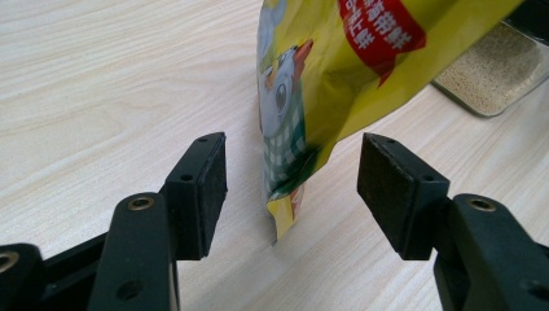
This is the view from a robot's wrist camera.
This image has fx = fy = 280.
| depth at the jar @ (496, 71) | 0.200 meters |
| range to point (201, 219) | 0.079 meters |
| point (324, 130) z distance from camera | 0.073 meters |
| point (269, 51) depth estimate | 0.103 meters |
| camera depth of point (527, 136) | 0.223 meters |
